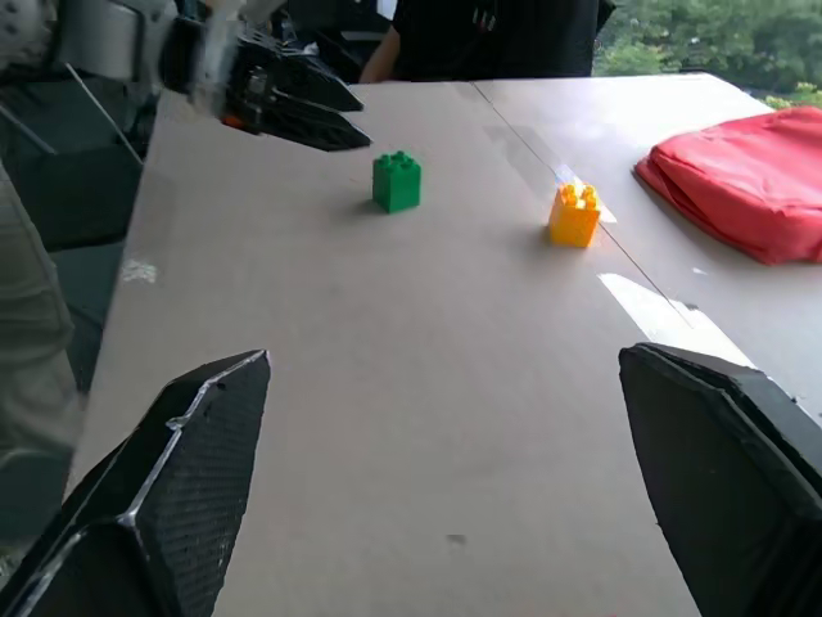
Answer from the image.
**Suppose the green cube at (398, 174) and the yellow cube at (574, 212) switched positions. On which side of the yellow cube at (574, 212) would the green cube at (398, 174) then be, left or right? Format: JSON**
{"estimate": "right"}

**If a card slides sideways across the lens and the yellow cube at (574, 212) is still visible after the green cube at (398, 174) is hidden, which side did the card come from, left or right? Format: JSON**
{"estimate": "left"}

